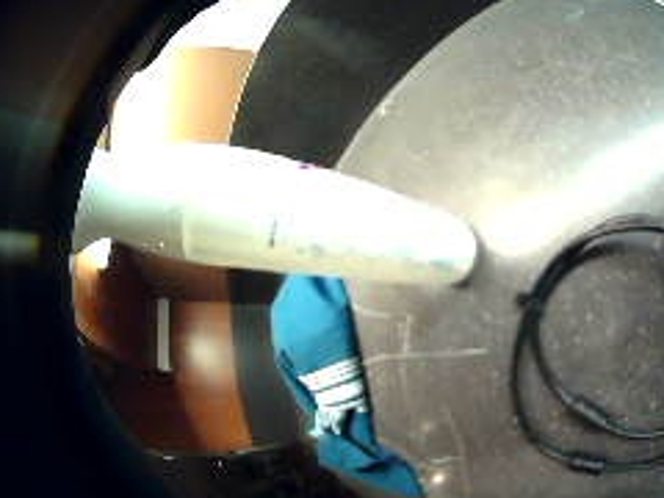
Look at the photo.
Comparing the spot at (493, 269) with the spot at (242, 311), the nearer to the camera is the spot at (493, 269).
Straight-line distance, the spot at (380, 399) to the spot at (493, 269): 0.20 m.
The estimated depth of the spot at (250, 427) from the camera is 0.75 m.
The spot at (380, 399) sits 0.22 m from the camera.
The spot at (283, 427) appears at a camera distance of 0.79 m.
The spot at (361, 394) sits 0.24 m from the camera.
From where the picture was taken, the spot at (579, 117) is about 0.06 m away.
